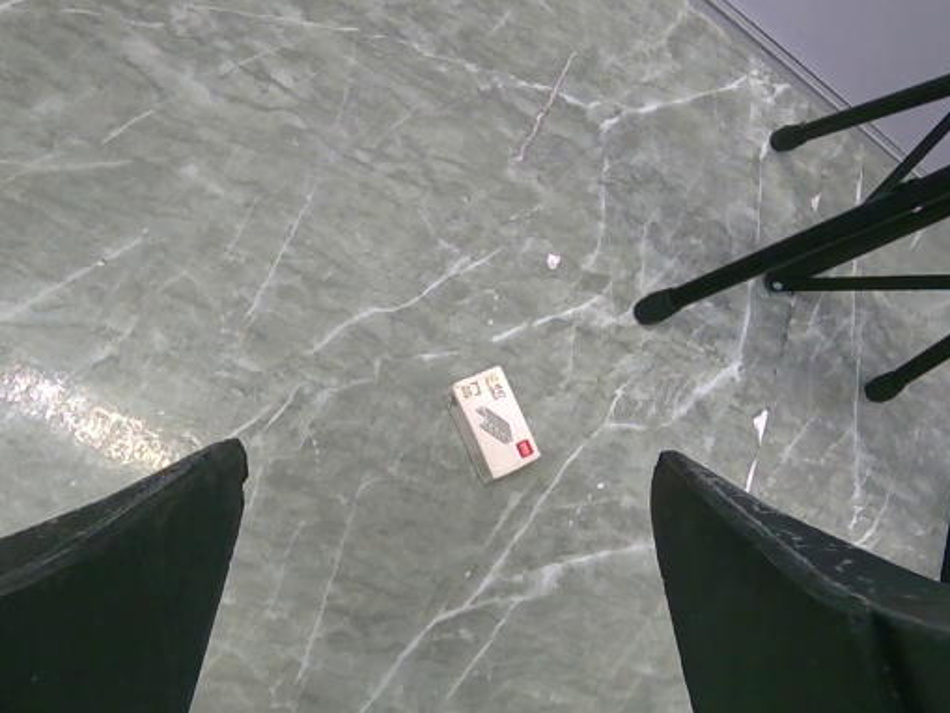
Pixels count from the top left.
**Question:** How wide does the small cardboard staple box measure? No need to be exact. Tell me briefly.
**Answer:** About 3 centimetres across.

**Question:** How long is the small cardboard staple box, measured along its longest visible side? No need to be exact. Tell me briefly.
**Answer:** 5 centimetres end to end.

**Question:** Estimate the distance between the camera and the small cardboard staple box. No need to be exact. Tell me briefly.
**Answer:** Maybe 38 centimetres.

